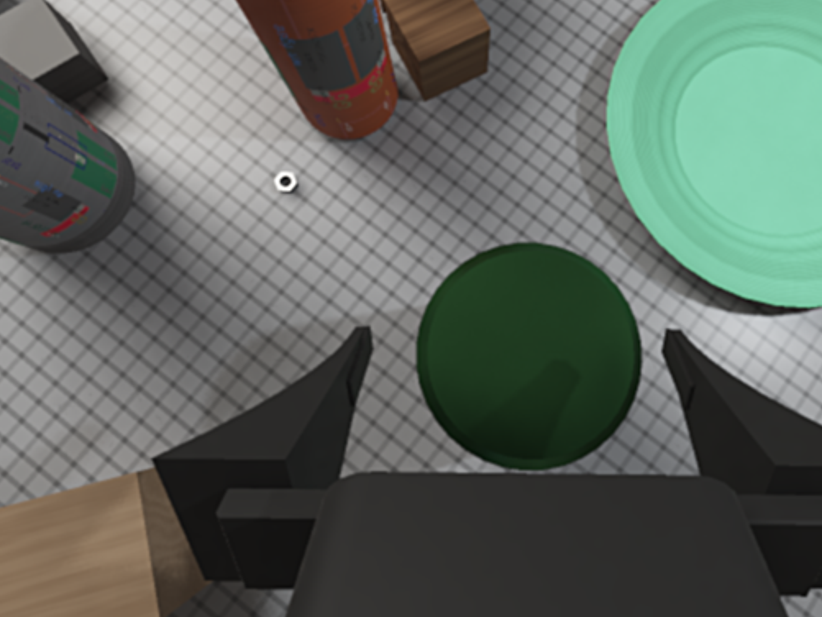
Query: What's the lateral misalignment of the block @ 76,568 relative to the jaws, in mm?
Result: It comes to 158 millimetres to the left.
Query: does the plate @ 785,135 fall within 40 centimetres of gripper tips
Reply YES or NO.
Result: YES
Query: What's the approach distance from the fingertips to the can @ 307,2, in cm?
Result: 9.0 centimetres along the approach axis.
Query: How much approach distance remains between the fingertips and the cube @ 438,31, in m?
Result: 0.172 metres more.
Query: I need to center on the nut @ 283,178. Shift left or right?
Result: The nut @ 283,178? left.
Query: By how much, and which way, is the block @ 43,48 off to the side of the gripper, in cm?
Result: It's 23.0 centimetres to the left.
